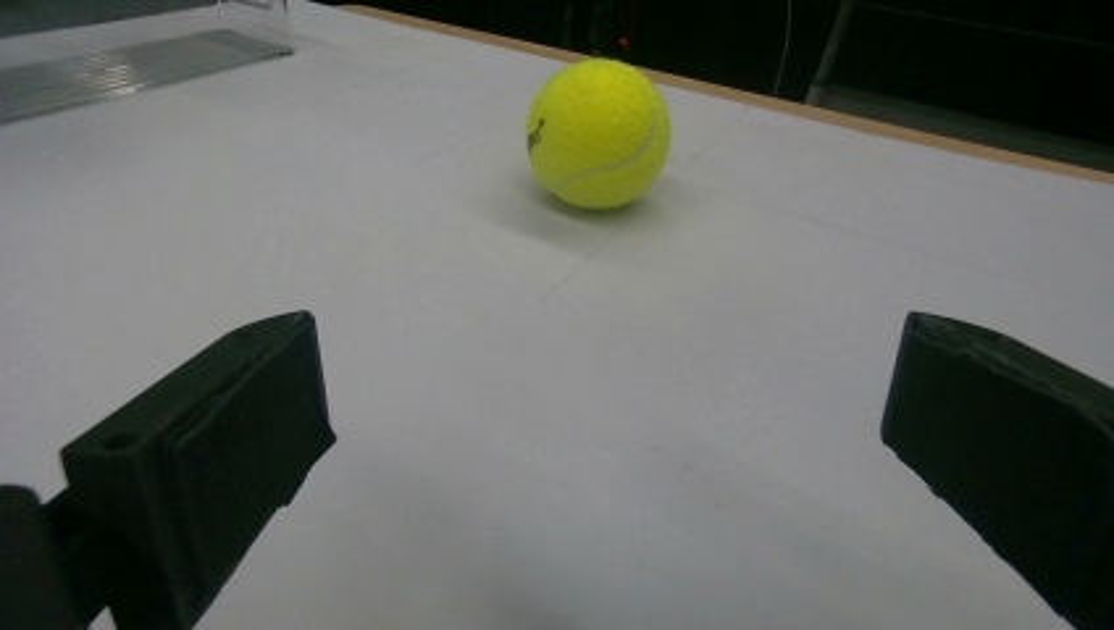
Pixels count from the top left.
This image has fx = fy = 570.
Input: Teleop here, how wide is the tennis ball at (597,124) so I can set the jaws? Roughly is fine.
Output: 61 mm
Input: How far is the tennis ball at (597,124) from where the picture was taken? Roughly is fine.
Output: 232 mm
